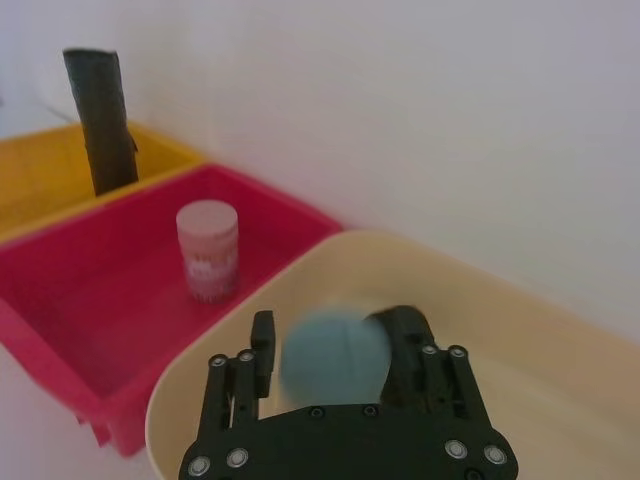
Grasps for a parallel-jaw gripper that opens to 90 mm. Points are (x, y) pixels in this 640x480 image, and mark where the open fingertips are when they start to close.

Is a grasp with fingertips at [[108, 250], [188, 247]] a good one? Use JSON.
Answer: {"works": false, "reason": "finger_hits_object"}

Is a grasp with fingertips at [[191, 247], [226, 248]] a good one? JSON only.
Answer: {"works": false, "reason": "too_narrow"}

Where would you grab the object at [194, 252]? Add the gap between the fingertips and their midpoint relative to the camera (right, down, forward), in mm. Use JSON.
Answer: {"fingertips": [[167, 250], [251, 242]], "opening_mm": 70, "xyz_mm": [-96, 5, 339]}

